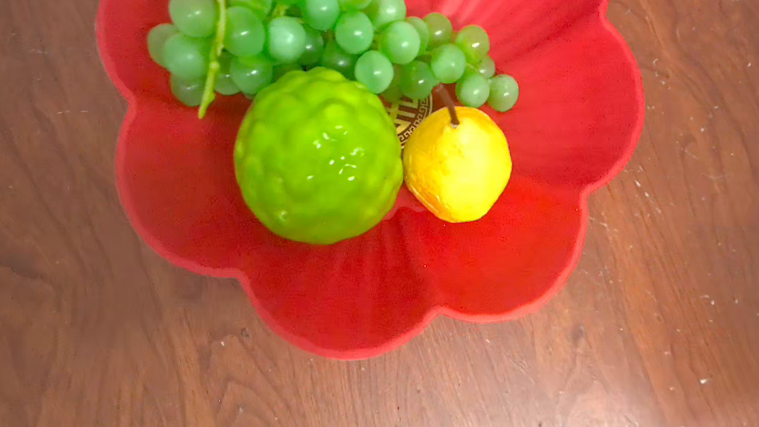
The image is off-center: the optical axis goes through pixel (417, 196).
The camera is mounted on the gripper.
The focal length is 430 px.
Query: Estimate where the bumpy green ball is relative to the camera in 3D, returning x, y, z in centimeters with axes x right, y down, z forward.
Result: -3.8, -2.1, 17.9
